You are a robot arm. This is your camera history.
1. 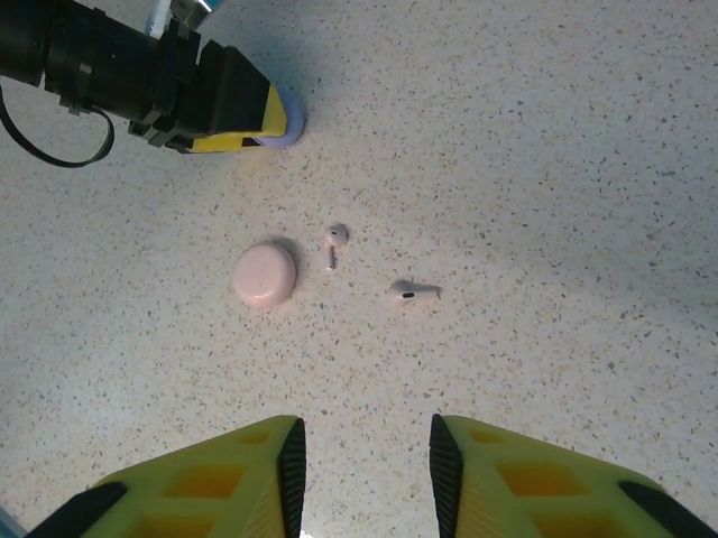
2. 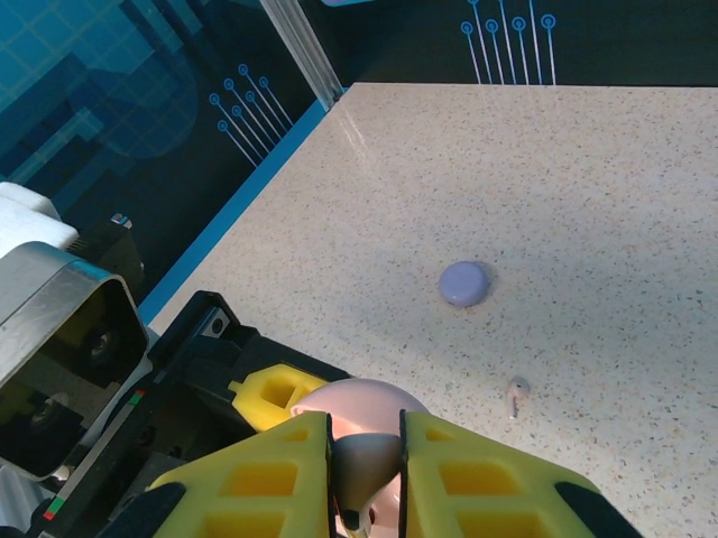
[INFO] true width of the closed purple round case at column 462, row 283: 5.0 cm
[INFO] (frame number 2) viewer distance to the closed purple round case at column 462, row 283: 43.8 cm
